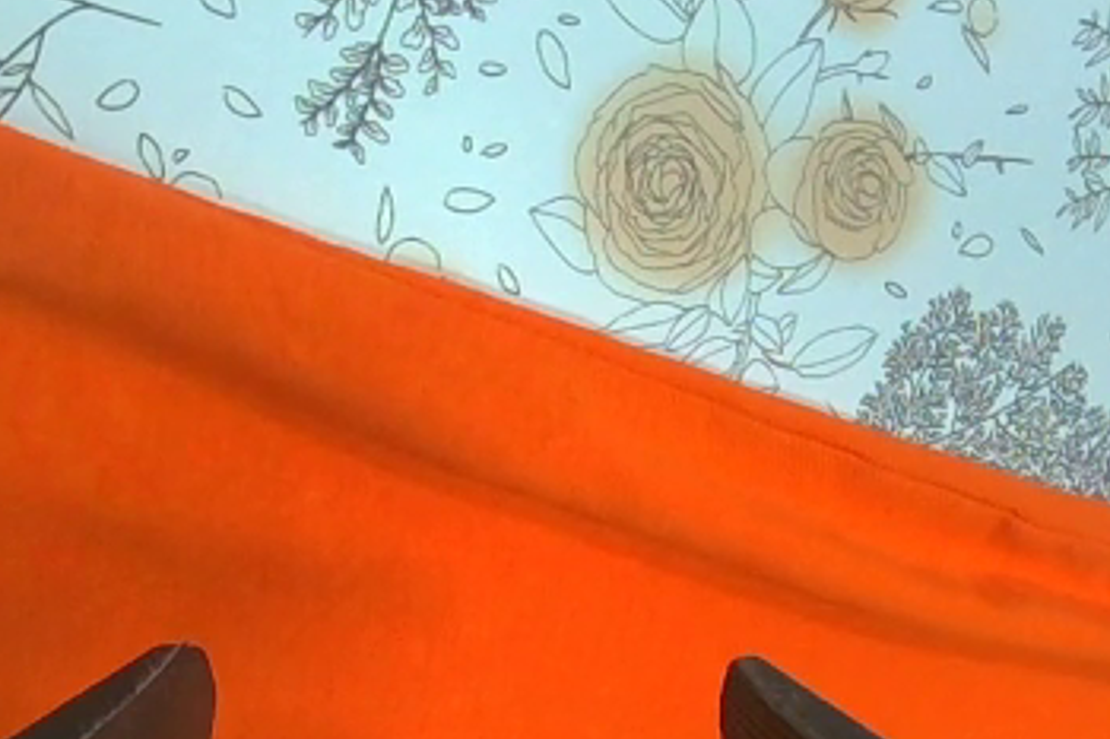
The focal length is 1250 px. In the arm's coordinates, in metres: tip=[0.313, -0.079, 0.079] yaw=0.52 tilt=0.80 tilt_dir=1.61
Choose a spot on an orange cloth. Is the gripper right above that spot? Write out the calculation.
Orange cloth: at (58, 417)
Going straight down, the gripper lands at: (298, 579)
Error right in the image ≈ -0.036 m
Error up in the image ≈ 0.029 m
Image right, in the arm's axes = (cos(yaw), sin(yaw)) = (cos(0.52), sin(0.52)) = (0.868, 0.497)
Image up, in the arm's axes = (-sin(yaw), cos(yaw)) = (-0.497, 0.868)
Move = error right * image right + error up * image up = -0.036 * (0.868, 0.497) + 0.029 * (-0.497, 0.868) = (-0.046, 0.007) m
New position = tip + move = (0.313, -0.079) + (-0.046, 0.007) = (0.267, -0.072) m
Length of the move = sqrt((-0.046)^2 + 0.007^2) = 0.047 m
Lined up (within 0.02 m)? 0.047 >= 0.02, so no
